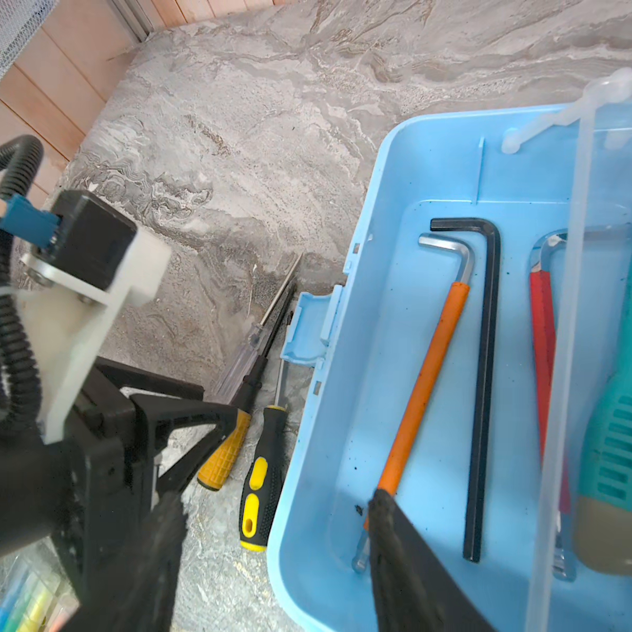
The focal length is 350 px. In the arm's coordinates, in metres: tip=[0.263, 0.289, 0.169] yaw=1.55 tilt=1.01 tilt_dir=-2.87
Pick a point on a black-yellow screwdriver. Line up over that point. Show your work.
Black-yellow screwdriver: pixel (263, 481)
Going straight down, the gripper lands at: (369, 505)
Offset right in the image: about -0.062 m
Offset up in the image: about 0.014 m
Image right, in the arm's axes = (cos(yaw), sin(yaw)) = (cos(1.55), sin(1.55)) = (0.021, 1.000)
Image up, in the arm's axes = (-sin(yaw), cos(yaw)) = (-1.000, 0.021)
Move = offset right * image right + offset up * image up = -0.062 * (0.021, 1.000) + 0.014 * (-1.000, 0.021) = (-0.015, -0.062) m
Target = tip + move = (0.263, 0.289) + (-0.015, -0.062) = (0.248, 0.227) m
Distance to move = sqrt((-0.015)^2 + (-0.062)^2) = 0.064 m
Lined up to begin with (within 0.02 m)? 0.064 >= 0.02, so no
